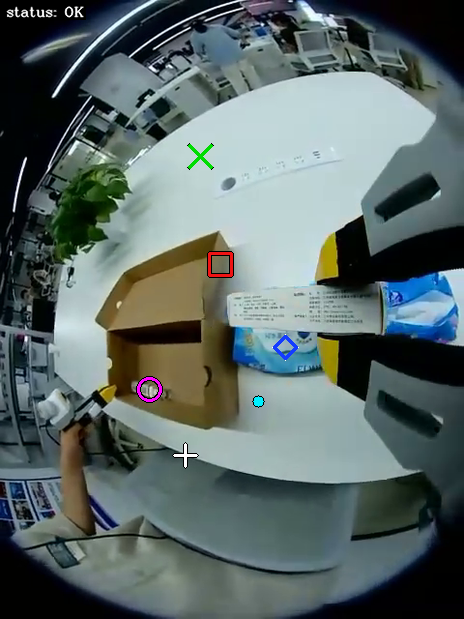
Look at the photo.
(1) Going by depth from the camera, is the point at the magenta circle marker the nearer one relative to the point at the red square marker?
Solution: no
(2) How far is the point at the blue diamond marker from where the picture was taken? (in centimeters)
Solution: roughly 25.1 cm
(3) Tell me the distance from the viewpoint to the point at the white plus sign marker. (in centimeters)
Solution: roughly 37.8 cm
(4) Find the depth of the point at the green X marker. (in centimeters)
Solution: roughly 48.7 cm
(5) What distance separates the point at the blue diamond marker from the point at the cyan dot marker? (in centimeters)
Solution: roughly 11.2 cm
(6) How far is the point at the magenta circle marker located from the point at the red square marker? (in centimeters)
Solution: roughly 30.3 cm
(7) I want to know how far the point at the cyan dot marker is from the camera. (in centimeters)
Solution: roughly 29.9 cm
